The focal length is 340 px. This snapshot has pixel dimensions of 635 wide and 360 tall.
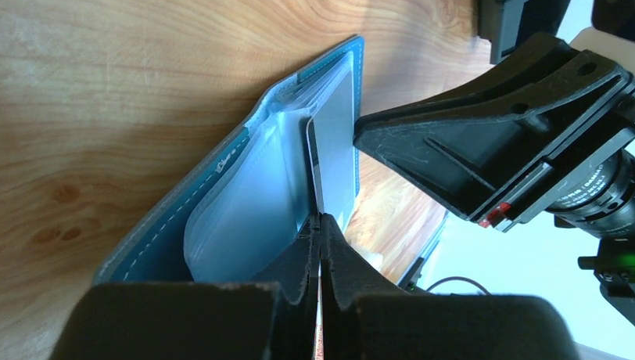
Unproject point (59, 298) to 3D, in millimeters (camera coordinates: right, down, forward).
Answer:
(-68, 31, 89)

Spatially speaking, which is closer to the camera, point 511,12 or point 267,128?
point 267,128

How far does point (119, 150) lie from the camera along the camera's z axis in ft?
0.291

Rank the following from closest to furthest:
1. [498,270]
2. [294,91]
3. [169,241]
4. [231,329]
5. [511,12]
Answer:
[231,329]
[169,241]
[294,91]
[511,12]
[498,270]

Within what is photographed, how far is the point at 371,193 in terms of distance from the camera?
0.903 feet

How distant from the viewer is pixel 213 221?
10.1cm

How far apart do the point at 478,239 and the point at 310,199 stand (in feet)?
2.426

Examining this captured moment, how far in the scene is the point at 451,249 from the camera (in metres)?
0.814

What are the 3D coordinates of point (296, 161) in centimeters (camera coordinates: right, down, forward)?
(-0.8, -0.7, 13.0)

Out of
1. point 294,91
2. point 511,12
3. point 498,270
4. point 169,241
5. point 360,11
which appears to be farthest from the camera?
point 498,270

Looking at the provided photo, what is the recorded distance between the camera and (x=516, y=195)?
181 mm

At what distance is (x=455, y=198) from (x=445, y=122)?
0.164 feet

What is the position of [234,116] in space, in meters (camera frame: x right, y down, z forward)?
(-0.029, -0.022, 0.119)

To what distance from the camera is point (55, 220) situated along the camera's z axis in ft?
0.268

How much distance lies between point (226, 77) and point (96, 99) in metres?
0.040

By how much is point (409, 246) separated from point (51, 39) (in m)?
0.496

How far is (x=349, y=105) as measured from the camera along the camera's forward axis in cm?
17.1

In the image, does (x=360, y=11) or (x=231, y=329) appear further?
(x=360, y=11)

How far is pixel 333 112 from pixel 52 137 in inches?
3.98

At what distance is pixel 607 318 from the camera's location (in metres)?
0.644

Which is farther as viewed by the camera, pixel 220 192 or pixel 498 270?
pixel 498 270

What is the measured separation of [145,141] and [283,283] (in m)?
0.056

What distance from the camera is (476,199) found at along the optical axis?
0.614 feet
